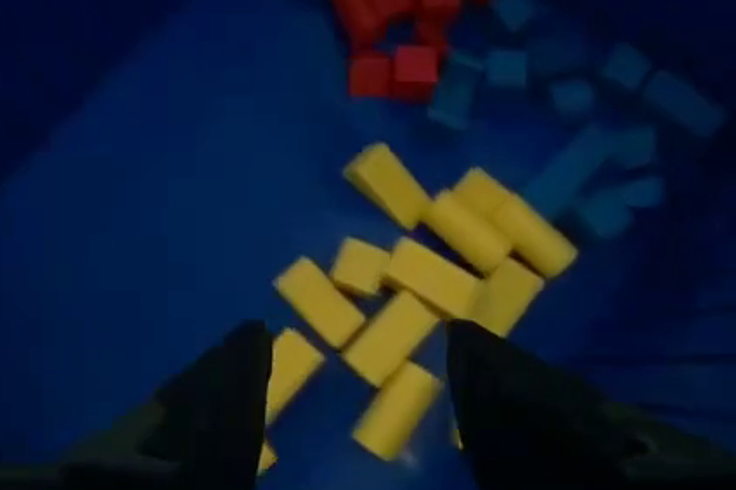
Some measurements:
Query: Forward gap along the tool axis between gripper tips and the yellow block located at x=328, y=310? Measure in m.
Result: 0.245 meters
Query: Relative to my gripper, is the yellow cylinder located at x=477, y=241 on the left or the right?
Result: right
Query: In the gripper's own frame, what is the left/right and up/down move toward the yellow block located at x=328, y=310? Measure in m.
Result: 0.001 meters to the right / 0.114 meters down
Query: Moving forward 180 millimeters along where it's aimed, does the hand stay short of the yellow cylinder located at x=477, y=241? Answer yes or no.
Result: yes
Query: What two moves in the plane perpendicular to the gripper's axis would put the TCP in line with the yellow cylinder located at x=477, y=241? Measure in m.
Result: 0.103 meters to the right / 0.073 meters down
